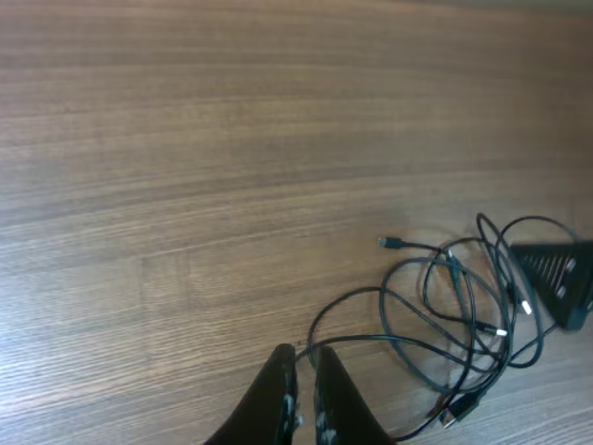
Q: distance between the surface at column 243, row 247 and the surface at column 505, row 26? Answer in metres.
Best guess: 0.480 m.
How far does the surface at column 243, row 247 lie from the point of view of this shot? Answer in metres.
Approximately 0.359 m.
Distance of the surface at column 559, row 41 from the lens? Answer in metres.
Maybe 0.560 m.
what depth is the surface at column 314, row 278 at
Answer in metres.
Depth: 0.367 m.
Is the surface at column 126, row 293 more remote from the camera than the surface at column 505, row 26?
no
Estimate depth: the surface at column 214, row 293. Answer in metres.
0.342 m.
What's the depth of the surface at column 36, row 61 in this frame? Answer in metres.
That's 0.359 m.
